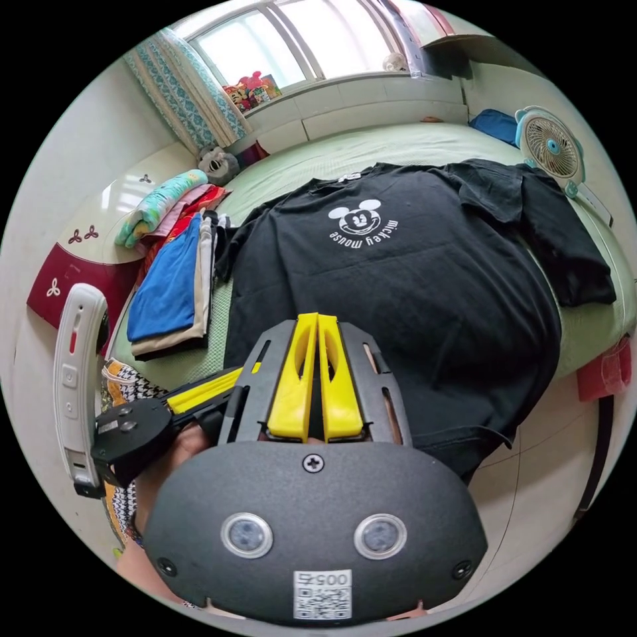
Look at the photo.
- more distant of pixel <232, 288> / pixel <295, 387>: pixel <232, 288>
- depth at pixel <203, 372>: 11.8 inches
- more remote of pixel <436, 229> and pixel <365, 160>: pixel <365, 160>
- depth separation pixel <159, 350> to pixel <233, 164>: 25.5 inches
- Distance (pixel <232, 288>, pixel <365, 160>): 22.0 inches
